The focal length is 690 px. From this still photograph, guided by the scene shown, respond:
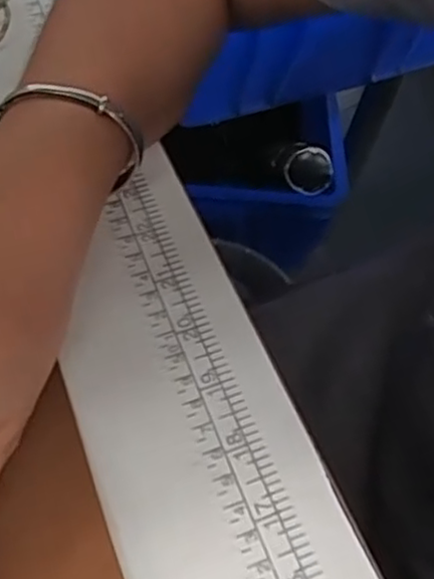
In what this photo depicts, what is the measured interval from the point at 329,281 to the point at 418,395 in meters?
0.150

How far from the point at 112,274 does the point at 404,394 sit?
0.205 meters

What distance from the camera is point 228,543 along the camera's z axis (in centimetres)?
24.9

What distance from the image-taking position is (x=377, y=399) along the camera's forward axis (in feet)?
1.397

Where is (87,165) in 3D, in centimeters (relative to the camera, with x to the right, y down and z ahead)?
(-4.7, -4.6, 24.8)

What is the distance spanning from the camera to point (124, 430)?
26.3cm

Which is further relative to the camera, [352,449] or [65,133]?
[352,449]

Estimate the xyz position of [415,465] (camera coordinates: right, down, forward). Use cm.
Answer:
(10.7, 9.4, 39.6)

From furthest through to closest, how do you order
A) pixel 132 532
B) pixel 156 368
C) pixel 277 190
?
pixel 277 190 > pixel 156 368 > pixel 132 532

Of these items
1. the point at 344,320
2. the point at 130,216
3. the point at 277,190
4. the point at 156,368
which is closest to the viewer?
the point at 156,368

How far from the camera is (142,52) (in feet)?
0.961

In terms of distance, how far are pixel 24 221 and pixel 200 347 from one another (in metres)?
0.092

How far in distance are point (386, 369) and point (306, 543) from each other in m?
0.200

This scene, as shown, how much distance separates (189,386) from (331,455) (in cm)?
17.4

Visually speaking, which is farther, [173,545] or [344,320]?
[344,320]

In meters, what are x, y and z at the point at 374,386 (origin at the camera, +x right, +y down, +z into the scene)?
(0.094, 0.057, 0.432)

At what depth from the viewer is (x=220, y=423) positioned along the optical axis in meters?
0.269

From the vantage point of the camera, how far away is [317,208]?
85.0 cm

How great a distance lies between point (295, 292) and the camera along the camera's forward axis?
1.775 ft

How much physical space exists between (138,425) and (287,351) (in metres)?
0.231

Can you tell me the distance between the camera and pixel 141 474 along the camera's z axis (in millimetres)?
256

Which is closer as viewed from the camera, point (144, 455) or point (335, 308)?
point (144, 455)

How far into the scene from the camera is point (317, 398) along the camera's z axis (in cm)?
44.5
